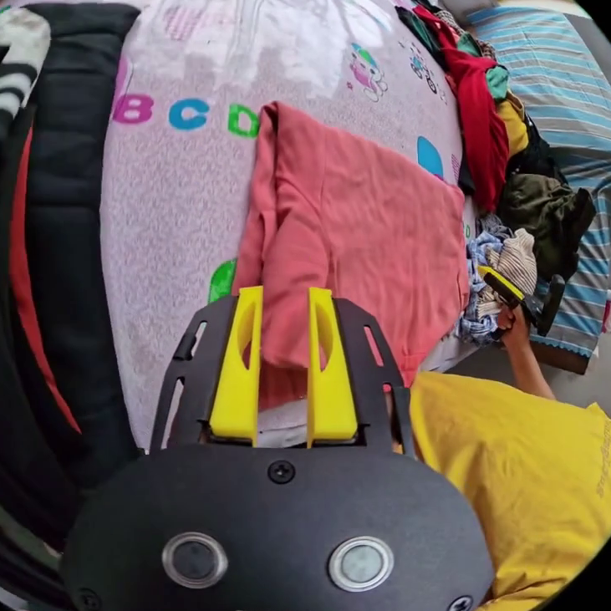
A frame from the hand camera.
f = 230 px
In three-dimensional space, how far apart are pixel x=351, y=190 and pixel x=390, y=226? [m]
0.098 m.

camera-to-pixel x=390, y=226 minus camera-to-pixel x=122, y=361? [m]
0.145 m.

How far from the camera would you say pixel x=351, y=190 is? [m]
0.287 m.

